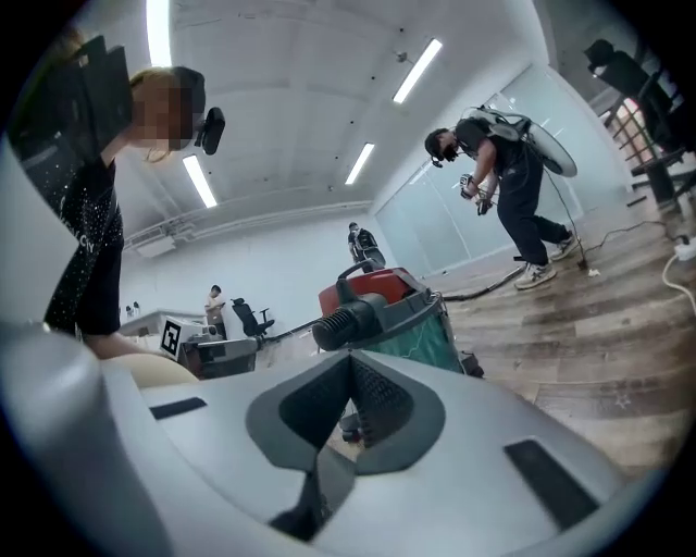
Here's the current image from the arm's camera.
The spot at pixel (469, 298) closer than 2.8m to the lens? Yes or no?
Yes.

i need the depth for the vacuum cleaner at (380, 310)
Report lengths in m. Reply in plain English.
0.30m, roughly.

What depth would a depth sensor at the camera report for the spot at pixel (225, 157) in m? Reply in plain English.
It's about 2.53m away.

